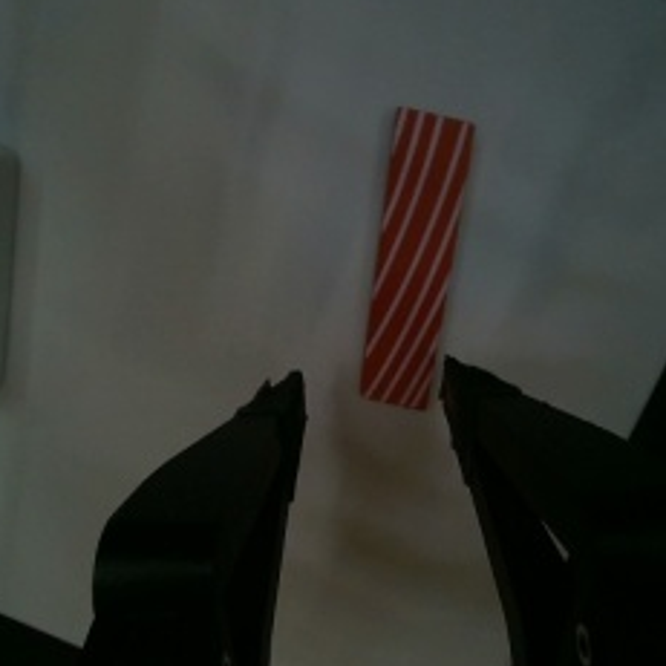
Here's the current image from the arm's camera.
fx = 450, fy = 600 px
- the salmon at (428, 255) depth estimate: 15 centimetres
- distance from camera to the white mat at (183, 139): 15 centimetres
